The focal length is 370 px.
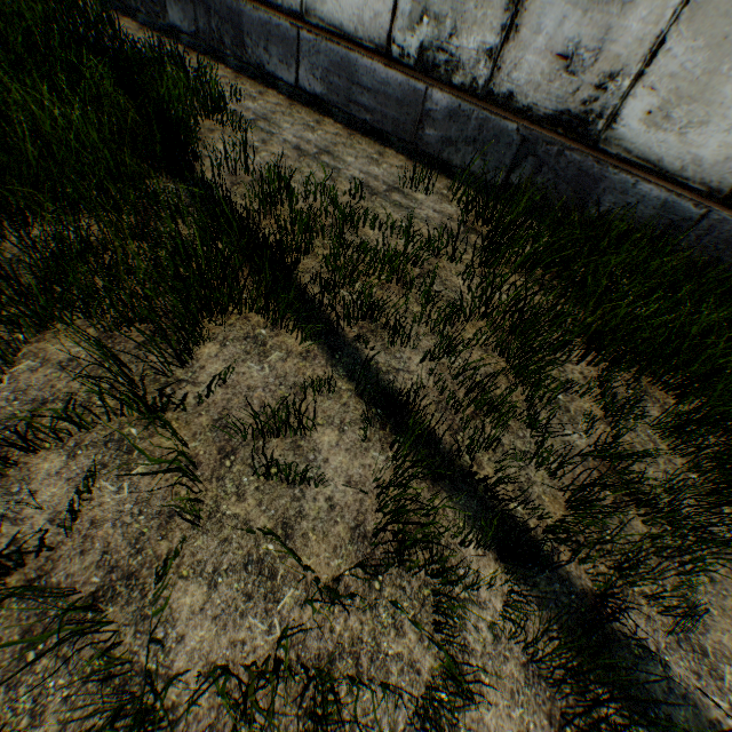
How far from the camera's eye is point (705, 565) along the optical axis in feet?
6.36

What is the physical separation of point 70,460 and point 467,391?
2.33 meters

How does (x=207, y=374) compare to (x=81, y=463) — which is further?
(x=207, y=374)

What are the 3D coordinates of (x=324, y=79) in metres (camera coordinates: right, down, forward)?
(-0.53, -3.62, 4.62)

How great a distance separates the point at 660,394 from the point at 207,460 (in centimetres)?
340

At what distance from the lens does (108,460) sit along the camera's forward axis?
191 cm

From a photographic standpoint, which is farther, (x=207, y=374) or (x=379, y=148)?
(x=379, y=148)

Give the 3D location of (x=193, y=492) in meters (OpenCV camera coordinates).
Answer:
(-0.82, 0.60, 1.75)

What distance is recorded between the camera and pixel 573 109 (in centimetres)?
350

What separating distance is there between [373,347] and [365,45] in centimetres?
385

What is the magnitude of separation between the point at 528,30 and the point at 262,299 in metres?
3.47

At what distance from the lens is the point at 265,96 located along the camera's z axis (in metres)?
5.01

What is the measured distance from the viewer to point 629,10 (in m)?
2.95

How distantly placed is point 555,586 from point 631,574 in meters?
0.41

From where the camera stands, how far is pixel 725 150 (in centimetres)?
312

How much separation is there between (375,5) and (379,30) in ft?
0.66

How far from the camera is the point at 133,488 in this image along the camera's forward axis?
6.09ft

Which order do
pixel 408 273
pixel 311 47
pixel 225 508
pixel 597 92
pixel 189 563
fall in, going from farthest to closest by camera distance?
pixel 311 47 > pixel 597 92 > pixel 408 273 > pixel 225 508 > pixel 189 563

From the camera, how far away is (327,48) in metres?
4.38

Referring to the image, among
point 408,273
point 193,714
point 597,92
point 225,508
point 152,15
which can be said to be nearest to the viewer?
point 193,714

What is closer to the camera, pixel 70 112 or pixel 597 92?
pixel 70 112

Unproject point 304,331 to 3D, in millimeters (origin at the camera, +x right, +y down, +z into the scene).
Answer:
(-422, -240, 2521)

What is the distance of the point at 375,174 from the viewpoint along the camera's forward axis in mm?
4270
